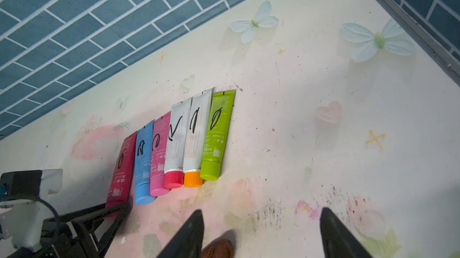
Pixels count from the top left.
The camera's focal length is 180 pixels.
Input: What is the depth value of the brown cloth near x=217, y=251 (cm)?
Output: approx. 24.7 cm
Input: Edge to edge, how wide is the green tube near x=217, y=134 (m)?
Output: approx. 0.036 m
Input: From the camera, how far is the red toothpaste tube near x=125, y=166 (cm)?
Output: approx. 35.1 cm
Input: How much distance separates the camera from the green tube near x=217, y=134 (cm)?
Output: approx. 30.5 cm
